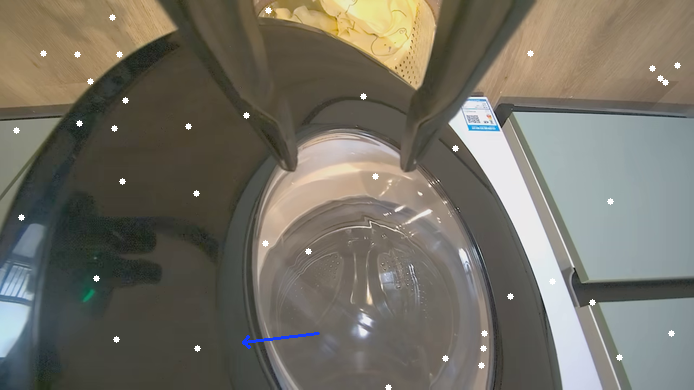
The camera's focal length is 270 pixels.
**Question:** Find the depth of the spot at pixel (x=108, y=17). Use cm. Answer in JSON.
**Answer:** {"result_cm": 51.5}

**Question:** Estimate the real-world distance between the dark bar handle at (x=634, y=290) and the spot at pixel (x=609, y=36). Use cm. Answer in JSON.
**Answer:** {"result_cm": 53.8}

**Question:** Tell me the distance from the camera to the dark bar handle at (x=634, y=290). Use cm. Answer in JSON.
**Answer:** {"result_cm": 36.5}

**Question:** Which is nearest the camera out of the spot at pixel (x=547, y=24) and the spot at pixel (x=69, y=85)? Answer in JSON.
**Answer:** {"result": "spot at pixel (x=547, y=24)"}

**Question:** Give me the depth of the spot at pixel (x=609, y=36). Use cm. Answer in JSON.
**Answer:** {"result_cm": 53.8}

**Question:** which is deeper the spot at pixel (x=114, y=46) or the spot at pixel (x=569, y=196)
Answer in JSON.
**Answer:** {"result": "spot at pixel (x=114, y=46)"}

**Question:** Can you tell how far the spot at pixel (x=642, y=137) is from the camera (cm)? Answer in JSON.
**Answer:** {"result_cm": 53.7}

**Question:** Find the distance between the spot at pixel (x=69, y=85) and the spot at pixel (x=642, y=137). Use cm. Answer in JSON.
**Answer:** {"result_cm": 136.9}

